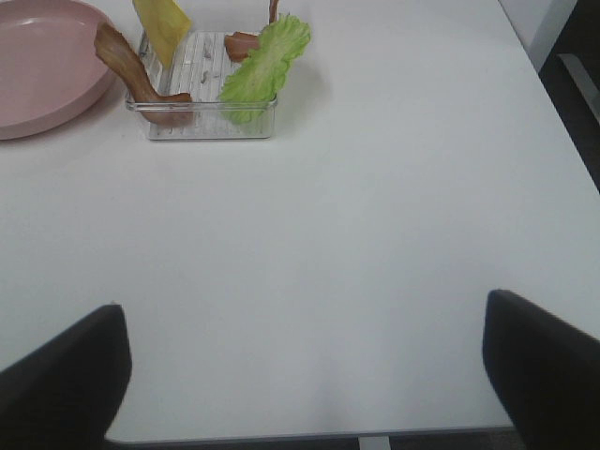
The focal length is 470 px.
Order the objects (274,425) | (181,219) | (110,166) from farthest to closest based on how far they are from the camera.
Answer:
(110,166) → (181,219) → (274,425)

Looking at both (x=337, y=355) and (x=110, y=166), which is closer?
(x=337, y=355)

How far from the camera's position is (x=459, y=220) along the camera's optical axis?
15.52 inches

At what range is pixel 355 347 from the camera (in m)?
0.331

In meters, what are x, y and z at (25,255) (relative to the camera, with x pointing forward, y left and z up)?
(0.371, 0.214, -0.037)

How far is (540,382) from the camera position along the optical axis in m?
0.097

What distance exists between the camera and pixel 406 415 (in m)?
0.306

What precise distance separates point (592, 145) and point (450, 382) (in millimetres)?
1399

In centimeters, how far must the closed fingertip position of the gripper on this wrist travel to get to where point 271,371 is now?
21.7

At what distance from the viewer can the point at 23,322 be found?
33.9cm

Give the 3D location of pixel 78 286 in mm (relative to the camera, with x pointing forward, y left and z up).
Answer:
(356, 167, -59)

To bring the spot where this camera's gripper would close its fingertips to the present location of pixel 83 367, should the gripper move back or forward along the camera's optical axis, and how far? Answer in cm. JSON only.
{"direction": "back", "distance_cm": 2.4}

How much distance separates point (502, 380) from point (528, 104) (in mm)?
433

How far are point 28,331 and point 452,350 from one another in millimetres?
300

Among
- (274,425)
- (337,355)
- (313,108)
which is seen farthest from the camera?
(313,108)

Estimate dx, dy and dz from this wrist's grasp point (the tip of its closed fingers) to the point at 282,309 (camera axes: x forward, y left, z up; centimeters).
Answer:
(22.6, 1.3, -4.4)

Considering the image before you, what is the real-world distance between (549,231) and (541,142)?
10.2cm

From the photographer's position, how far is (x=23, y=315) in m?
0.343

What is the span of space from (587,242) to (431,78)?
22.2 cm

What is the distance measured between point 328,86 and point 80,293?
30.5 cm

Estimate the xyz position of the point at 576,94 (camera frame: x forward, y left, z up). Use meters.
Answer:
(1.574, -0.919, 0.377)

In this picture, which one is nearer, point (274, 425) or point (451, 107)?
point (274, 425)

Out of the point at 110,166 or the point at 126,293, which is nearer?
the point at 126,293

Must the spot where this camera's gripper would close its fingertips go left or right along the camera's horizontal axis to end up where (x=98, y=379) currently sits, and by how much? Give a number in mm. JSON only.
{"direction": "left", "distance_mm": 44}

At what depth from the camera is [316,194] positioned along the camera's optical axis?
0.408 metres

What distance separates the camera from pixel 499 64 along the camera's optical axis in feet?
1.686

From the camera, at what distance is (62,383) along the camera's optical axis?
0.292ft
